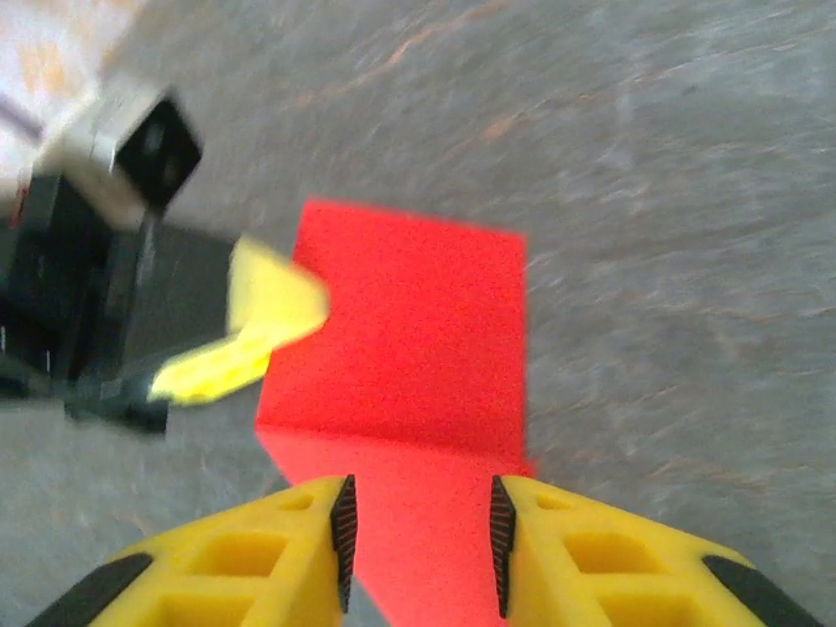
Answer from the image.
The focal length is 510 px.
**Question:** How far from the camera would you say the paper at column 405, row 340 is? Reply in plain English.
**Answer:** It's roughly 19.1 centimeters from the lens.

**Question:** sideways move needed to align with the paper at column 405, row 340? Reply in plain English.
**Answer:** I'd say 0.7 centimeters left.

